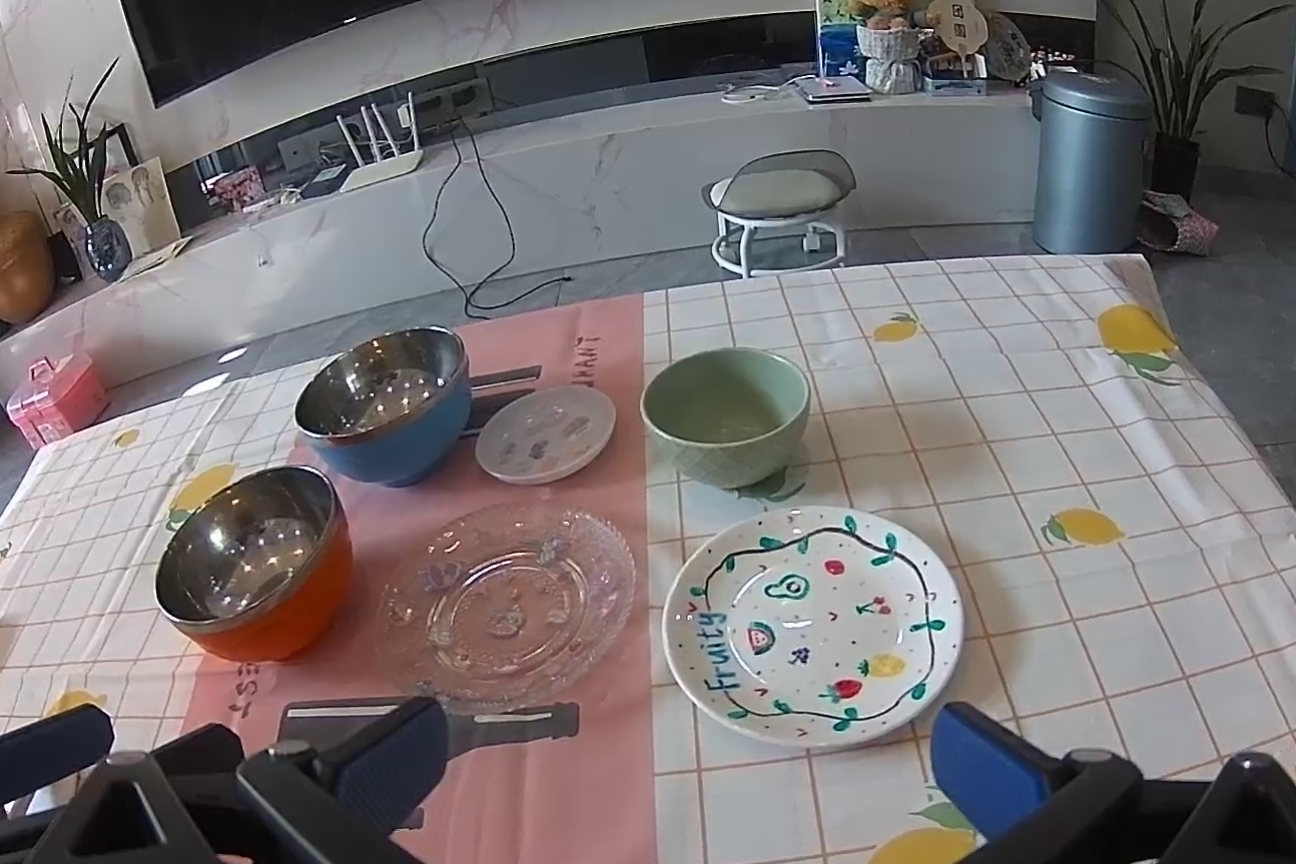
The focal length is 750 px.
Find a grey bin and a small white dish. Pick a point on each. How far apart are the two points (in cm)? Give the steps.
Grey bin: pixel (1096, 121), depth ≈ 115.1 cm
Small white dish: pixel (551, 434), depth ≈ 49.8 cm
Difference across the image ≈ 114.1 cm
Depth difference = 115.1 − 49.8 = 65.3 cm
Straight-line distance = √(difference across the image² + depth difference²) = √(114.1² + 65.3²) = 131.5 cm
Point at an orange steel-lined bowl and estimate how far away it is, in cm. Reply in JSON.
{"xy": [255, 573], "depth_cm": 39.4}
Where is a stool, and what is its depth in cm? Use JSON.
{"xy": [784, 189], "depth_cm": 122.2}
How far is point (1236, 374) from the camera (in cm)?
107.9
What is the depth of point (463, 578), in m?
0.42
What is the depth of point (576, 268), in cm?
158.9
